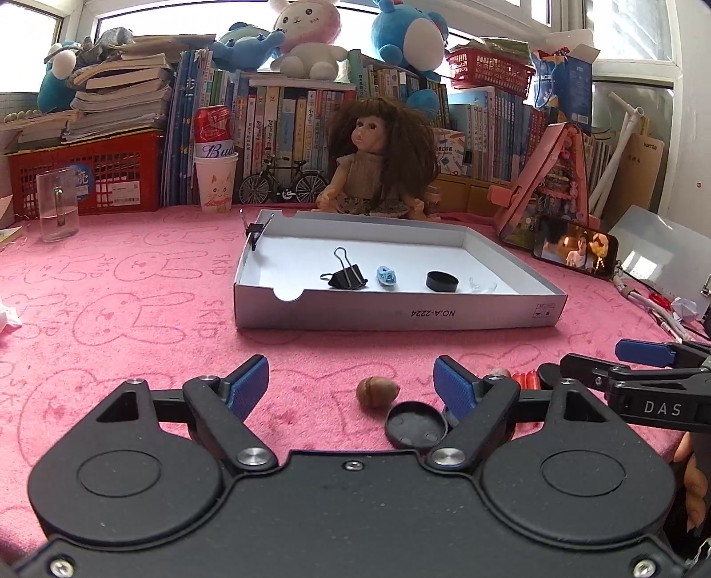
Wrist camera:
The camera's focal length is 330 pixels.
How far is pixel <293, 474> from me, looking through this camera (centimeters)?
5.5 centimeters or so.
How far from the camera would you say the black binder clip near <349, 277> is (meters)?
Maybe 0.304 meters.
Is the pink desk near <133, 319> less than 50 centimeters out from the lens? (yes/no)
Yes
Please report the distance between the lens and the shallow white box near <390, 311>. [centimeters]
Roughly 24.2 centimeters.
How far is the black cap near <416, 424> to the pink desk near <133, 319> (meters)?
About 0.216 meters apart.
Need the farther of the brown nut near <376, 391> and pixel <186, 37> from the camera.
Pixel <186, 37> is further.
